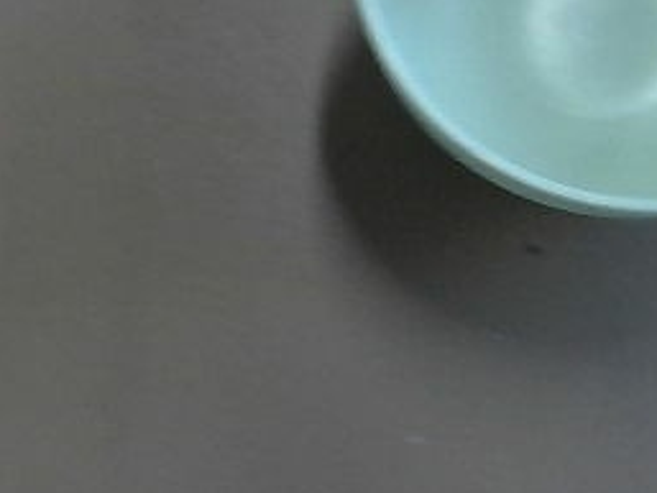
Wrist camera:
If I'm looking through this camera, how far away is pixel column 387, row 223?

0.302 meters

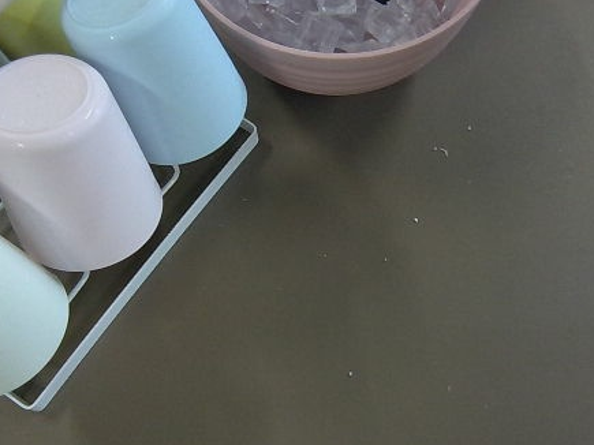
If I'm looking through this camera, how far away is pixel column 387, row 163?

0.437 meters

